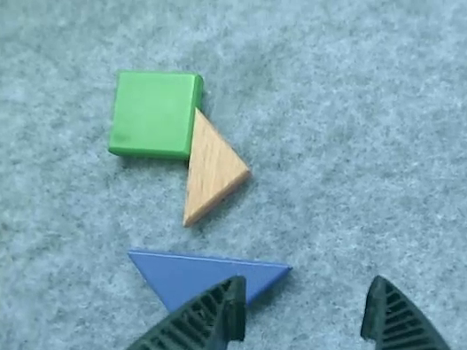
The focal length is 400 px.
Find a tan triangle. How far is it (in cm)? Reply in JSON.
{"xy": [211, 173], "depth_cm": 15.9}
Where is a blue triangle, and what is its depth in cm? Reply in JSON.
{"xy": [202, 274], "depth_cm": 15.4}
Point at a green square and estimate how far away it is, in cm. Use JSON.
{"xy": [155, 116], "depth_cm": 16.4}
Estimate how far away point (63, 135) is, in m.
0.180
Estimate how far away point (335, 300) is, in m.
0.157
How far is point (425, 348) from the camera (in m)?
0.095
